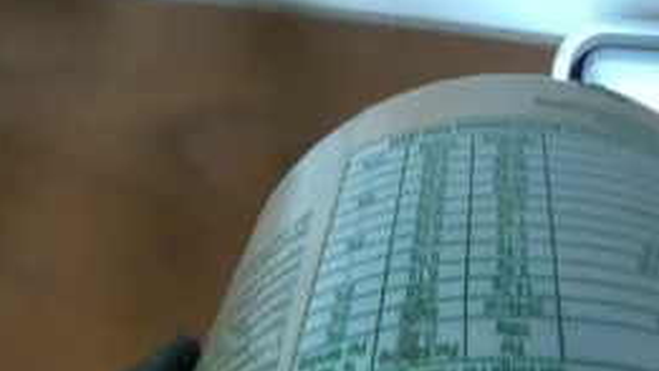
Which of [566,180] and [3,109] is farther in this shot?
[3,109]

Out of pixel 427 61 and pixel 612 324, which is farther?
pixel 427 61

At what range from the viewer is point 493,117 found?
91 mm

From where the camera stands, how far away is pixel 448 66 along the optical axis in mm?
459

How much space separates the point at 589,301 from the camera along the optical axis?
0.226 feet

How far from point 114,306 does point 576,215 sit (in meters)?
0.420

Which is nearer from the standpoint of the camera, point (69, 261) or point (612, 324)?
point (612, 324)

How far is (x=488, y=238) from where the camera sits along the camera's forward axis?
7.6cm

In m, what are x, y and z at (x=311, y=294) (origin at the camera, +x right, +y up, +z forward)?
(-0.001, -0.010, 0.080)

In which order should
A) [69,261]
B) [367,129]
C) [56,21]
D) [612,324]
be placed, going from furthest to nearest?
[56,21] > [69,261] > [367,129] > [612,324]

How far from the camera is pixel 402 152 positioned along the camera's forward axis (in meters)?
0.092

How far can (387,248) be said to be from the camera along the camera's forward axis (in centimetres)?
7.9

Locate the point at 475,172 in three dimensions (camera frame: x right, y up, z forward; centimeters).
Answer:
(1.5, 0.1, 8.4)

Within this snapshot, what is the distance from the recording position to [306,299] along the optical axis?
8.1 centimetres

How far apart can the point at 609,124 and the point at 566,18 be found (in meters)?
0.359

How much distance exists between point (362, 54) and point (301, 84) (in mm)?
40

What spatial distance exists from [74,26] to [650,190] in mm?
553

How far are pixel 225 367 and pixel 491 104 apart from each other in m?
0.040

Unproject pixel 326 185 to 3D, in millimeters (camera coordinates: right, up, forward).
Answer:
(0, 0, 96)

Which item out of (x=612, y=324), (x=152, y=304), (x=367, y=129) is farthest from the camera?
(x=152, y=304)

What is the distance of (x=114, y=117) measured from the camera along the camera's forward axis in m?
0.533

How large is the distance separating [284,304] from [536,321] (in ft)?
0.086

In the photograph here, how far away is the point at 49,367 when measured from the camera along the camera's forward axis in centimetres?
47.0
